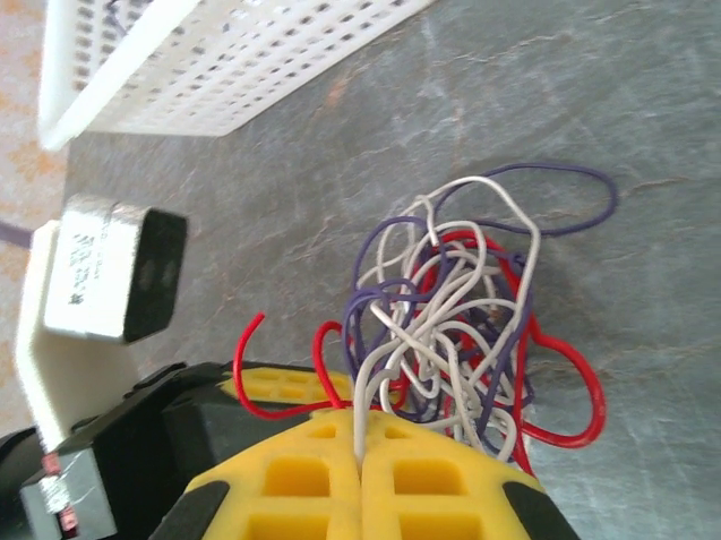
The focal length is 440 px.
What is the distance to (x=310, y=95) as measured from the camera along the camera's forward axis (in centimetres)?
25.9

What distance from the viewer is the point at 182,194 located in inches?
14.16

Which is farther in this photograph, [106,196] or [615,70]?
[106,196]

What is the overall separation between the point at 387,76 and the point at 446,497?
0.668 feet

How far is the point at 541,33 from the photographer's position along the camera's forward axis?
16.7 cm

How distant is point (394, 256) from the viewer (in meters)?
0.204

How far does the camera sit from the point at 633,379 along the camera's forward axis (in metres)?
0.135

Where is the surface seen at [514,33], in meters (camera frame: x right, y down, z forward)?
(0.062, -0.095, 0.174)

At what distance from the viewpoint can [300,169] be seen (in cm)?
25.8

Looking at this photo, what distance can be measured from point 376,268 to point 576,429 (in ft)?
0.341

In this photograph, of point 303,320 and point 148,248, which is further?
point 303,320

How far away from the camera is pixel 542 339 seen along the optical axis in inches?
5.87

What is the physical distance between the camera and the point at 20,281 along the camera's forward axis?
613mm

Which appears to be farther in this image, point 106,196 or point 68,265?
point 106,196

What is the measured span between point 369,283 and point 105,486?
0.132 meters

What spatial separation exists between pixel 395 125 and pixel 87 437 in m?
0.173

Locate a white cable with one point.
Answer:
(360,418)

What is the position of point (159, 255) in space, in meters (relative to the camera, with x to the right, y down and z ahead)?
(-0.065, -0.005, 0.144)
